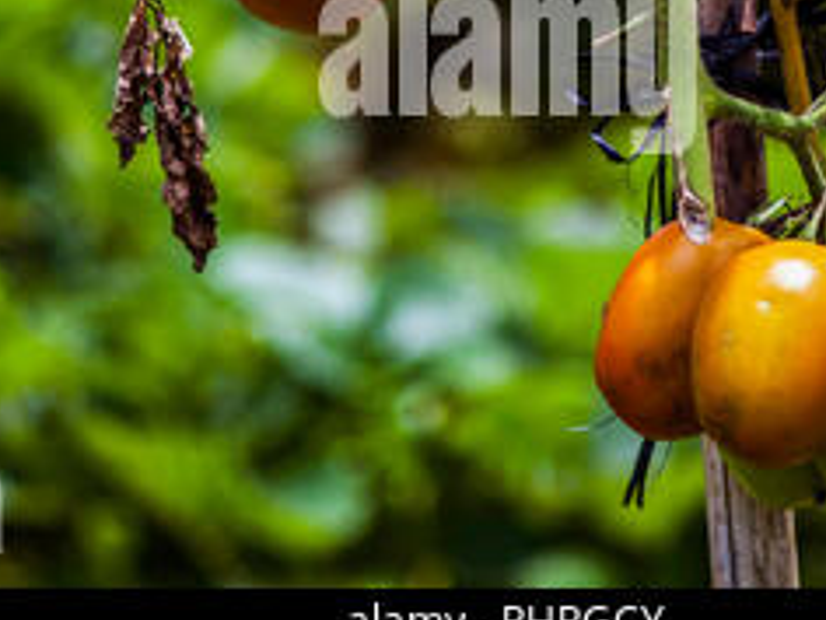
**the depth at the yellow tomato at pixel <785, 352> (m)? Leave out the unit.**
0.687

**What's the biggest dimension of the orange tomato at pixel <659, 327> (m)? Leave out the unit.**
0.058

